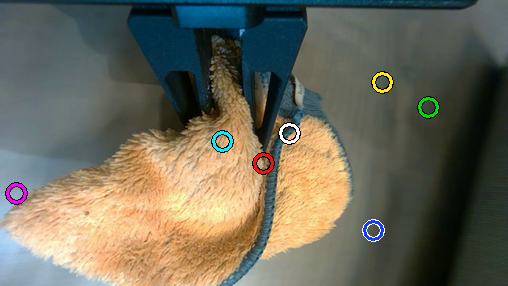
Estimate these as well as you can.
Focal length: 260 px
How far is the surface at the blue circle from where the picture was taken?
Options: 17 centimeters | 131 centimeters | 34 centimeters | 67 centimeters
17 centimeters
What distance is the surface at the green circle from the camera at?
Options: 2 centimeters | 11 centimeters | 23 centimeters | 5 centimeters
23 centimeters
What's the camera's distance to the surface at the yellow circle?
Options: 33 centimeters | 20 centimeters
20 centimeters
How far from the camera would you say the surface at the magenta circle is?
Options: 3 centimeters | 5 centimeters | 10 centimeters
10 centimeters
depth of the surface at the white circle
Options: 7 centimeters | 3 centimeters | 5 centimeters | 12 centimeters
12 centimeters
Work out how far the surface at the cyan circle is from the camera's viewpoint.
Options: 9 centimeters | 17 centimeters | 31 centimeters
9 centimeters
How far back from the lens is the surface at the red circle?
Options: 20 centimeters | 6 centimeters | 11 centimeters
11 centimeters
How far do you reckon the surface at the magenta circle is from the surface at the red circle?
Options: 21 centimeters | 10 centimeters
10 centimeters
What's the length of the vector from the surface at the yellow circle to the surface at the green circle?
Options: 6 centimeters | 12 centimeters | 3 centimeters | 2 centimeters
6 centimeters
